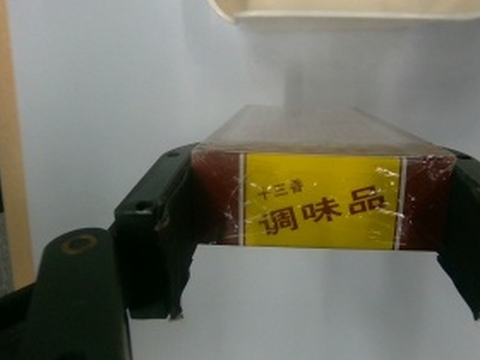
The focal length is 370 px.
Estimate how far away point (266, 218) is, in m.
0.08
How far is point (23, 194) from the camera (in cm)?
27.7
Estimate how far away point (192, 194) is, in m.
0.08
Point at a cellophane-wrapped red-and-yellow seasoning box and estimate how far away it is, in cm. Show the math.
Location: (314, 177)
Edges: (193, 174), (447, 181)
Size in pixels = √((447 − 193)² + (181 − 174)²) = 254 px
Real size ≈ 5.4 cm
Distance = focal length × real size / size in pixels = 370 × 5.4 / 254 = 7.9 cm
